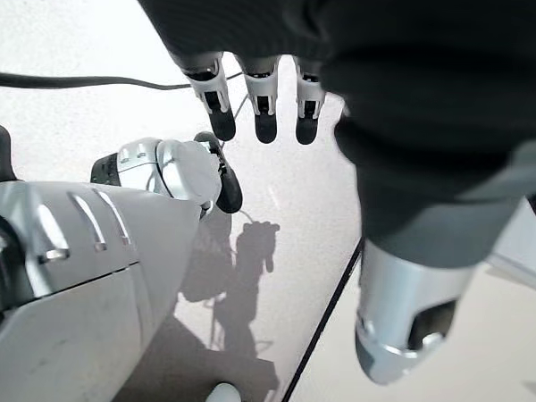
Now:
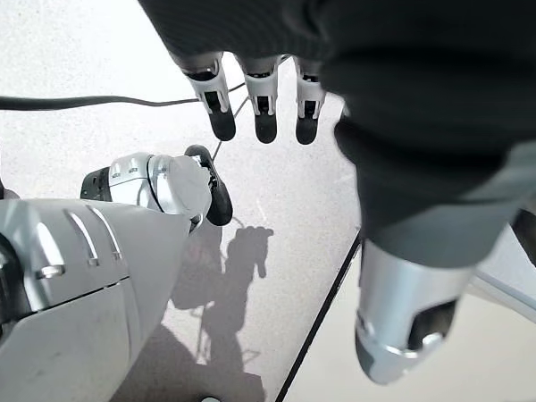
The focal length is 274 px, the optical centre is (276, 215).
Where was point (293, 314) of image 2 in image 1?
[305, 301]
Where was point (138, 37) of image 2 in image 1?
[143, 21]
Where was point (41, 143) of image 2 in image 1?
[51, 133]
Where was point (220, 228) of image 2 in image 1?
[229, 217]
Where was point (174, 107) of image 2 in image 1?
[181, 92]
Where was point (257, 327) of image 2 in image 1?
[269, 314]
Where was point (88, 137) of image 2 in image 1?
[97, 126]
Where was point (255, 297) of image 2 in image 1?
[266, 287]
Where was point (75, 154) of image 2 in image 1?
[85, 144]
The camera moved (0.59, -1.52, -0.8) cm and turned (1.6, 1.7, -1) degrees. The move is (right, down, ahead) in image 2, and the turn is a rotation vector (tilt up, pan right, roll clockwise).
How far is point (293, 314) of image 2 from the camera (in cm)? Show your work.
Match in image 1: (305, 301)
Lens distortion: small
Corrected for the turn = (305, 301) rotated by (-1.6, -1.7, 1) degrees = (295, 310)
Disparity in y = 310 - 314 = -4 px, too small to triangulate
Estimated depth ≈ 80.9 cm
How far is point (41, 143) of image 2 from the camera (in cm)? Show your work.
Match in image 1: (51, 133)
Lens distortion: too large to triangulate
Estimated depth ≈ 63.2 cm
